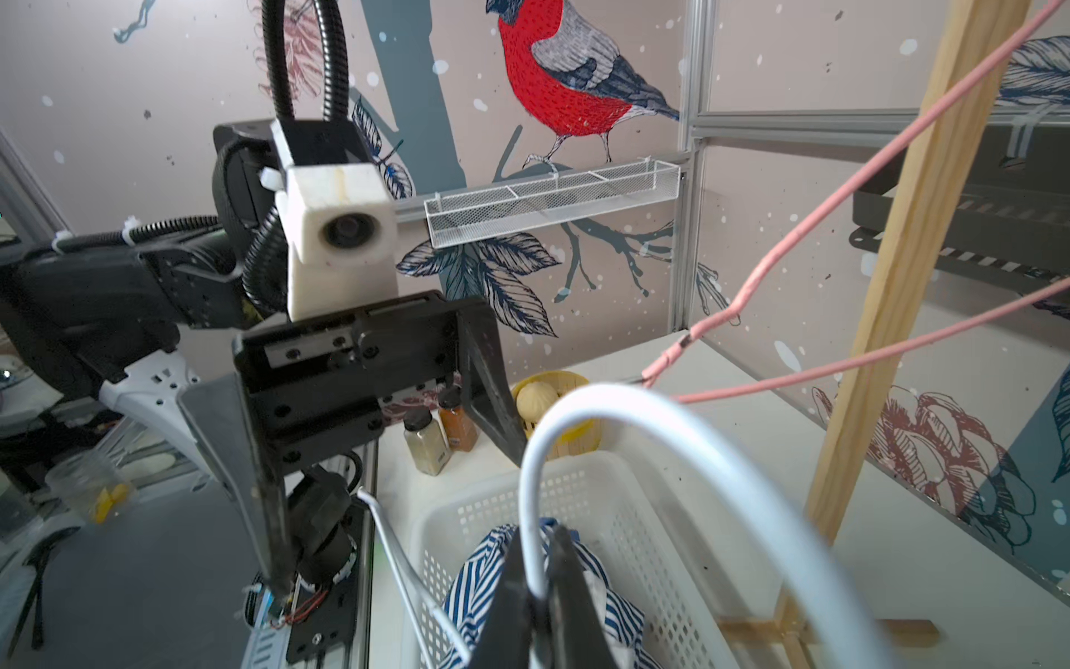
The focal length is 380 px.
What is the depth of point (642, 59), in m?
0.675
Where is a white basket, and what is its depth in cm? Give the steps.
Location: (648, 179)
Endpoints: (428, 222), (679, 178)
Span in the image = √((679 - 428)² + (222 - 178)²) = 255 px
Real span ≈ 46.5 cm
Distance = focal length × real span / span in the image = 380 × 46.5 / 255 = 69.3 cm
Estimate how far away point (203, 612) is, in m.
0.482
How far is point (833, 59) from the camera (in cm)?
51.1
